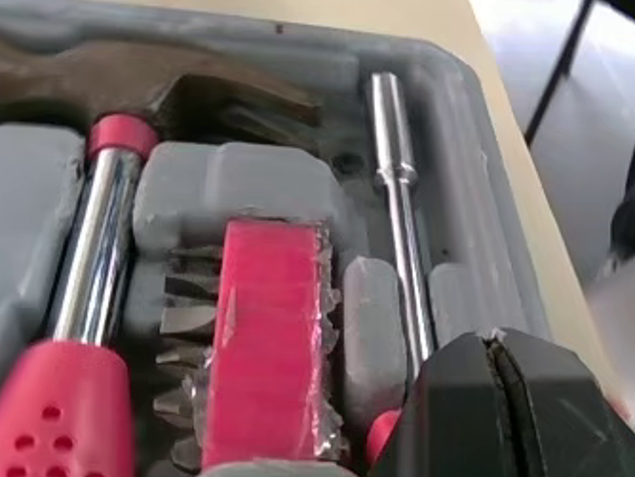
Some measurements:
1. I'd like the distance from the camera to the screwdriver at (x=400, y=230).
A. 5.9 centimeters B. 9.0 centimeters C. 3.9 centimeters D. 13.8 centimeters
D
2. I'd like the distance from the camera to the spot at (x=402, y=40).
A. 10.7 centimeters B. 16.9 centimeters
B
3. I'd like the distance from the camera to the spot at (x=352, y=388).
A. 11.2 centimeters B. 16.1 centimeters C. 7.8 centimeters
A
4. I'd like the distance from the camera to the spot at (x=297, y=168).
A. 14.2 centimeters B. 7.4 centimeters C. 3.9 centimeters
A
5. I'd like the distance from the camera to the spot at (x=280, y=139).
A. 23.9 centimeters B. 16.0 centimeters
B
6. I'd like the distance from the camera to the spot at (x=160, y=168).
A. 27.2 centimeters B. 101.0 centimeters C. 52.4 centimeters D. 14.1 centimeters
D
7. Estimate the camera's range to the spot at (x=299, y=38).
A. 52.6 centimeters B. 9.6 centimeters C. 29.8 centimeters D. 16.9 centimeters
D
